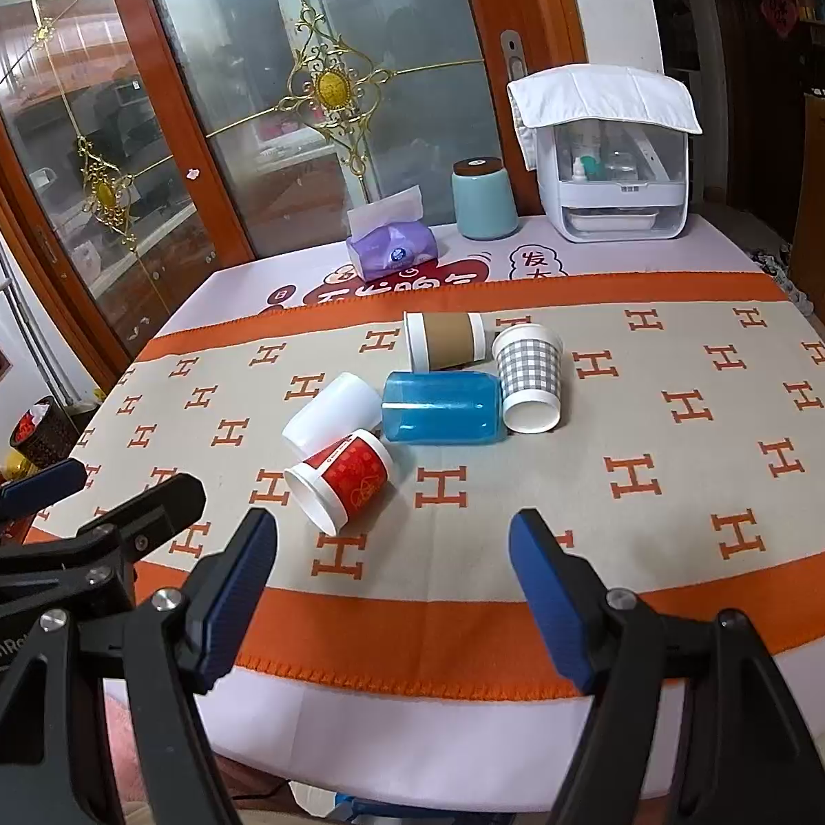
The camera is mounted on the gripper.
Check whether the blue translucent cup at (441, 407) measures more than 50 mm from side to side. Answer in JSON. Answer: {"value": true}
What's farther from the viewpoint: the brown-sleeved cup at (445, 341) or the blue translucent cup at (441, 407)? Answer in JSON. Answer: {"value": "brown-sleeved cup"}
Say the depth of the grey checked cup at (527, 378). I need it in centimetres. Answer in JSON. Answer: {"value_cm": 35.8}
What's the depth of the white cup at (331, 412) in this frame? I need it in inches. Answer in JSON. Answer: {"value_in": 15.7}
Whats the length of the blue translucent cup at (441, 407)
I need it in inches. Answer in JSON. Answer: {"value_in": 4.2}
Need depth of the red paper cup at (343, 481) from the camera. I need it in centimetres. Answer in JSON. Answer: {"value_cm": 33.3}
